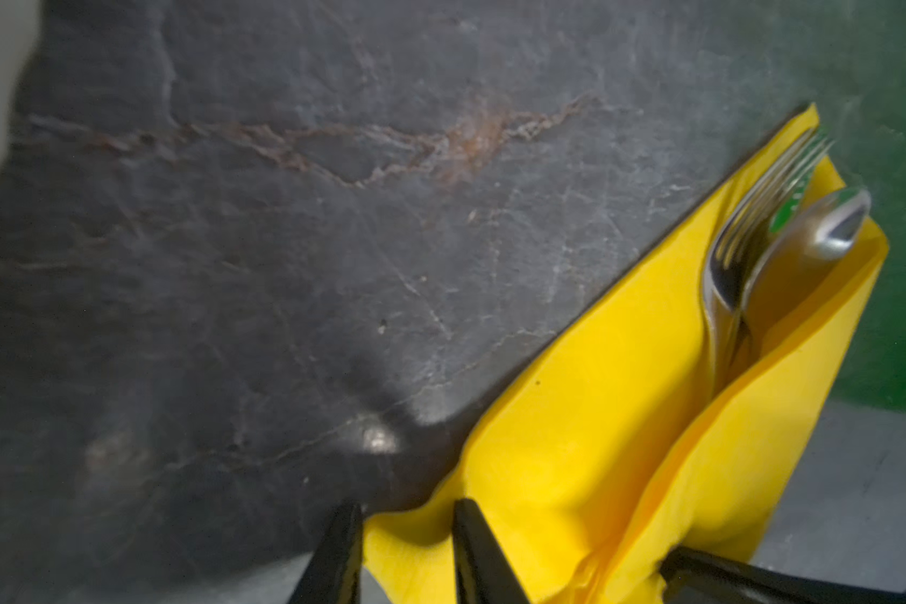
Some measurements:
State the lateral offset of the spoon at pixel (793, 265) with respect to the gripper tips. I need it in centimeters.
Right 13.1 cm
State the lateral offset of the yellow napkin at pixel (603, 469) with respect to the gripper tips. I need it in centimeters.
Right 7.1 cm
For the hand to aim right at the spoon at pixel (793, 265), up or down according to its camera?
Up
Depth reading at the yellow napkin? I need it in centimeters.
12.4 cm
